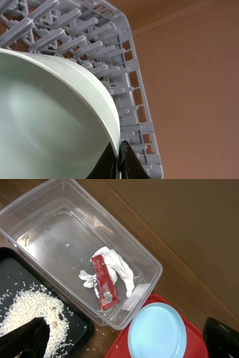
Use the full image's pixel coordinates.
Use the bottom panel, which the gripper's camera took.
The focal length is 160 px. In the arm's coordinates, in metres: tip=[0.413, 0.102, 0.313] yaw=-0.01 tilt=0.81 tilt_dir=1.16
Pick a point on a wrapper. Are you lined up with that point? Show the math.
Wrapper: pixel (105, 280)
Spot straight below the gripper: (74, 316)
Offset right in the picture ≈ 0.062 m
Offset up in the picture ≈ 0.087 m
Picture right, in the arm's axes = (cos(yaw), sin(yaw)) = (cos(-0.01), sin(-0.01)) = (1.000, -0.010)
Picture up, in the arm's axes = (-sin(yaw), cos(yaw)) = (0.010, 1.000)
Move = offset right · picture right + offset up · picture up = 0.062 · (1.000, -0.010) + 0.087 · (0.010, 1.000) = (0.063, 0.086) m
Goal = tip + move = (0.413, 0.102) + (0.063, 0.086) = (0.476, 0.188) m
Distance to move = √(0.063² + 0.086²) = 0.107 m
Lined up (within 0.02 m)? 0.107 ≥ 0.02, so no
